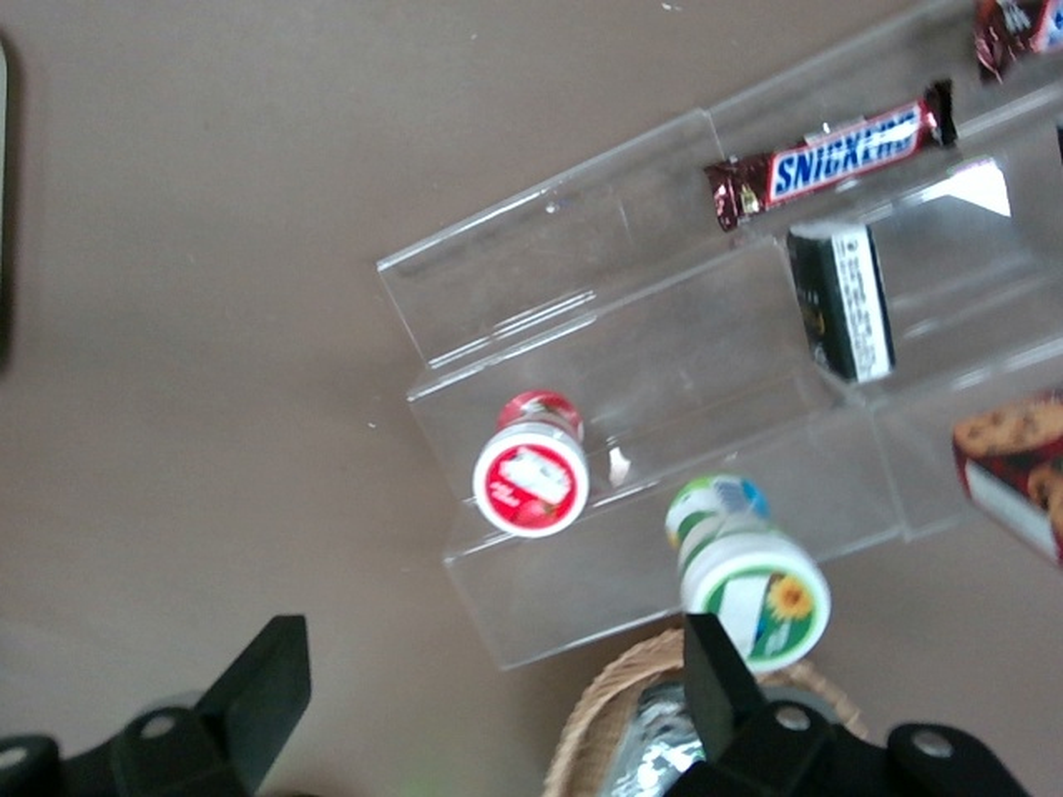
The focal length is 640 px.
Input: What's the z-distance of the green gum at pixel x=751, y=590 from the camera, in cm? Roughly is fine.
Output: 25 centimetres
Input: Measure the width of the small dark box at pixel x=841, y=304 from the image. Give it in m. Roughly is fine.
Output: 0.04 metres
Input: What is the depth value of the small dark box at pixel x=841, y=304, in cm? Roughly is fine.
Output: 30 centimetres
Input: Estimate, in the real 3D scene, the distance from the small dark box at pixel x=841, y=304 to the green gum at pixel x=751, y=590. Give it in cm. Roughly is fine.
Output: 15 centimetres
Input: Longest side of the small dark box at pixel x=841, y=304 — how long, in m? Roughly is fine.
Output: 0.08 metres
